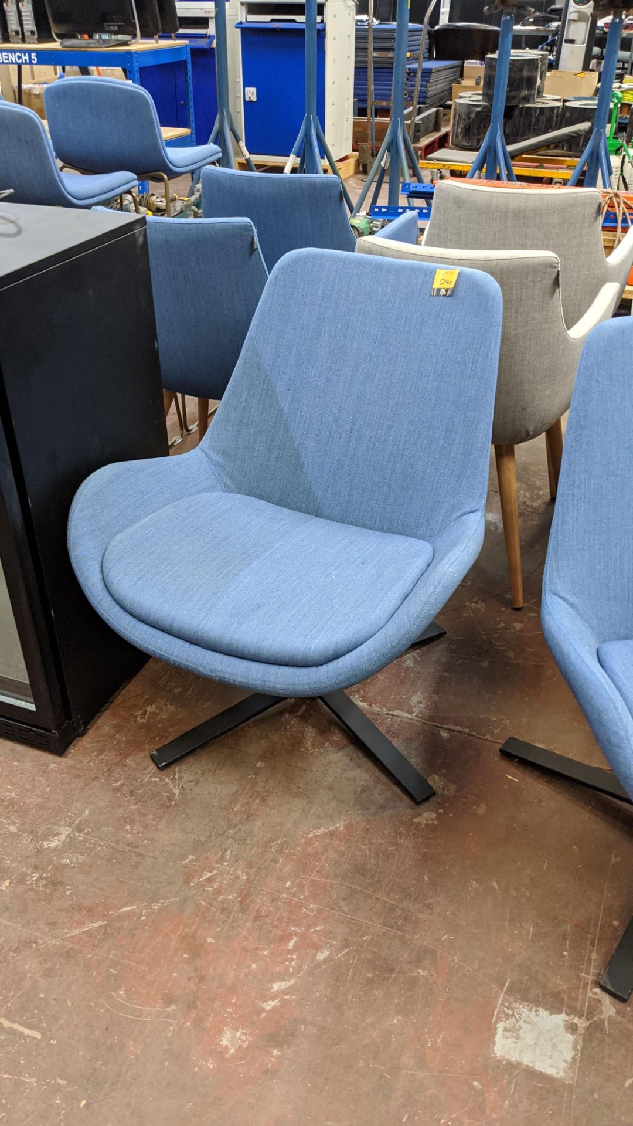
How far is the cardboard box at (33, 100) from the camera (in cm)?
606.6
